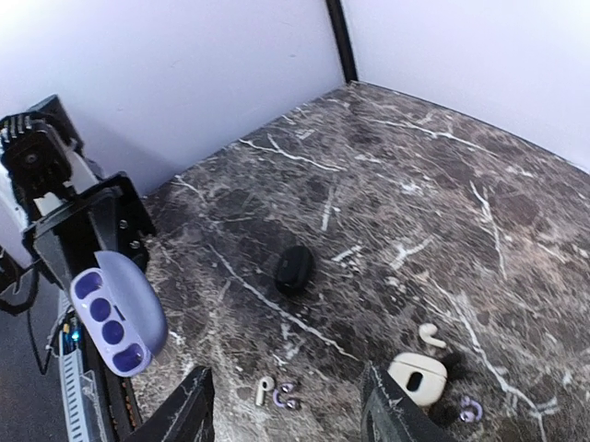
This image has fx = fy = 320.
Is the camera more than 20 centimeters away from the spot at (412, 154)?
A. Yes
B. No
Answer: A.
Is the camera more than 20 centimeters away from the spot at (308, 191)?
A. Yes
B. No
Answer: A.
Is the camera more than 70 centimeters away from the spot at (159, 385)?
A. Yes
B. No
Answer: B.
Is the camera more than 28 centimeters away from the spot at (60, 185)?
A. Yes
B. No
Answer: B.
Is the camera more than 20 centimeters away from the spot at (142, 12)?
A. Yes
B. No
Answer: A.
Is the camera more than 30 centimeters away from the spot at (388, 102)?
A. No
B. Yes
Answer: B.
